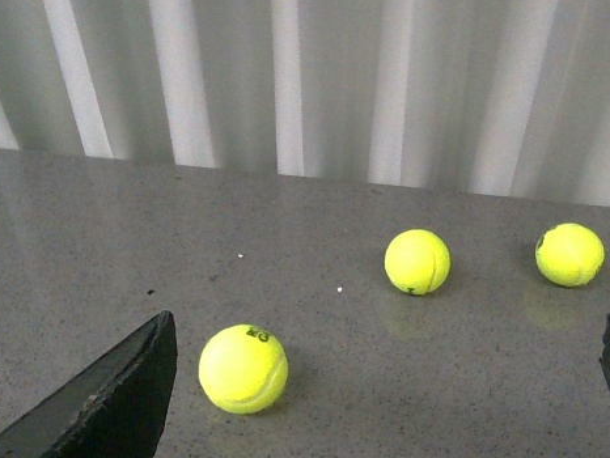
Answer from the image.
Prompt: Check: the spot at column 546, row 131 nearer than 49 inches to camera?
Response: Yes

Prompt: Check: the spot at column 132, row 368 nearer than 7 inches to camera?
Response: Yes

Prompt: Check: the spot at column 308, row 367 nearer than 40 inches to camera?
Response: Yes

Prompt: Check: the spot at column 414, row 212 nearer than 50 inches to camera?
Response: Yes

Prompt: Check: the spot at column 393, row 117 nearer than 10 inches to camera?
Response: No

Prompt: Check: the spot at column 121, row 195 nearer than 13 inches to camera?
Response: No

